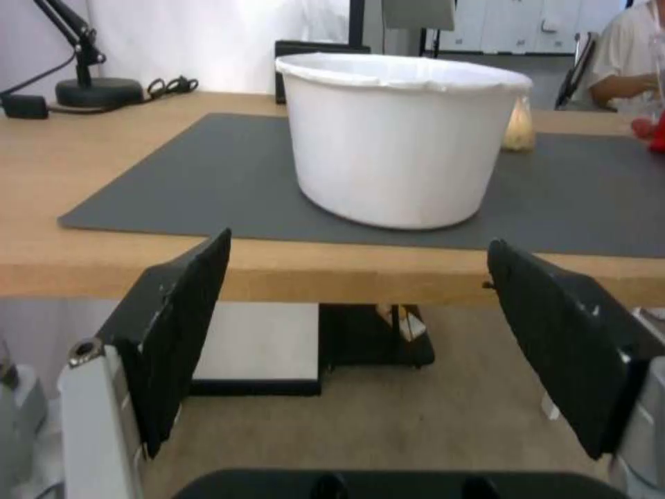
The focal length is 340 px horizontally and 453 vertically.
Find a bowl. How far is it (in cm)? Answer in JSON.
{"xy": [406, 139], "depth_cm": 25.3}
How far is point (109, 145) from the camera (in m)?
0.46
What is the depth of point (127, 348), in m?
0.08
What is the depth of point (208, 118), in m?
0.59
